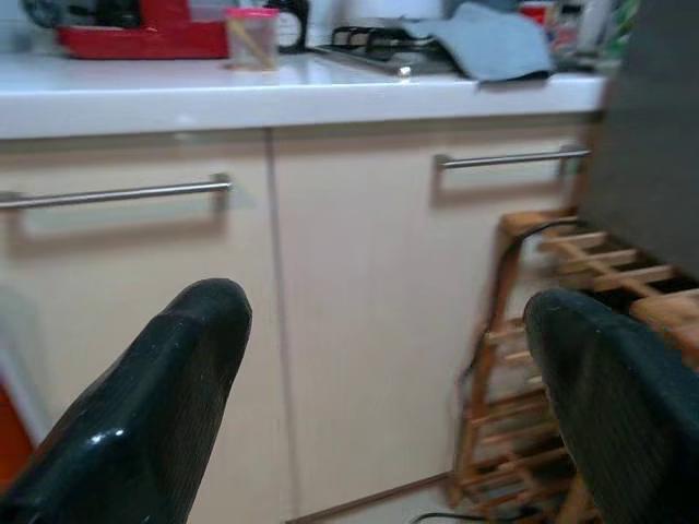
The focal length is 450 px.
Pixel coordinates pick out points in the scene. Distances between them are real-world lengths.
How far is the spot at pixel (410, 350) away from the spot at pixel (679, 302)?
326 mm
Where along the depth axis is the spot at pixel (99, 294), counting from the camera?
429 mm
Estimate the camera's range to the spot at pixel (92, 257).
410 mm
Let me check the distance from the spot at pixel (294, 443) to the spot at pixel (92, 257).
390 mm
